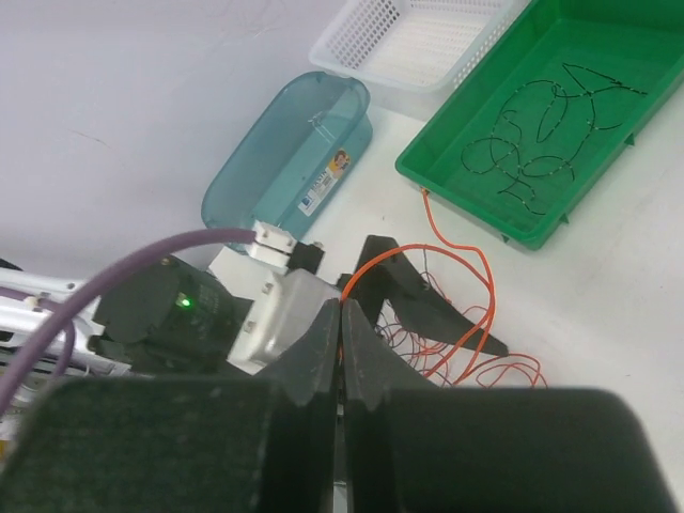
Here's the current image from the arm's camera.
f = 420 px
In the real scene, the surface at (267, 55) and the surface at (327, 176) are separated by two hundred ninety-five millimetres, point to point.
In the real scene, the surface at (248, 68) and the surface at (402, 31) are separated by three hundred twenty-seven millimetres, point to point.
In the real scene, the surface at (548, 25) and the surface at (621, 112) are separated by two hundred ten millimetres, point to point.
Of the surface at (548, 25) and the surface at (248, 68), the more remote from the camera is the surface at (248, 68).
